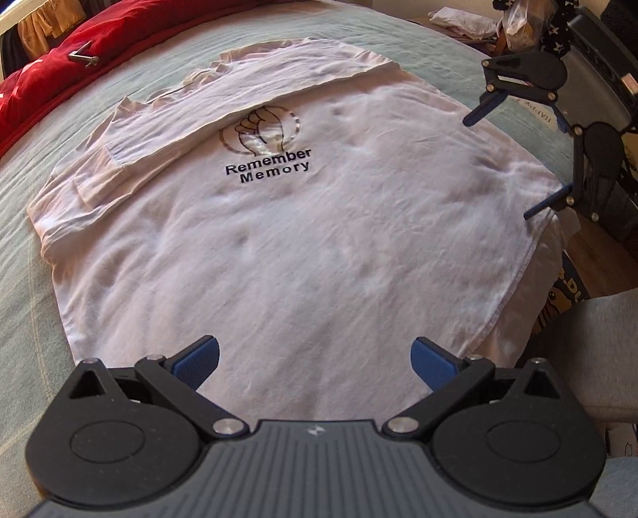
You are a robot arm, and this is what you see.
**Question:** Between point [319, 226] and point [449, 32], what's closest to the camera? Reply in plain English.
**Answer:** Point [319, 226], by the look of it.

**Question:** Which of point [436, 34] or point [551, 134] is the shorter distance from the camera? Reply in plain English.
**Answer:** It's point [551, 134].

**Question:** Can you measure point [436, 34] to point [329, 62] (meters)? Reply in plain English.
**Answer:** Approximately 0.427 m.

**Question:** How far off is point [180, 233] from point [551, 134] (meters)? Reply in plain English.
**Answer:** Best guess: 0.514 m.

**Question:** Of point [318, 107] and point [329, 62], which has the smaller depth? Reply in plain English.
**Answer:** The closer one is point [318, 107].

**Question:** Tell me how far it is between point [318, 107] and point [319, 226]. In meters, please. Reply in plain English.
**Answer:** 0.155 m or so.

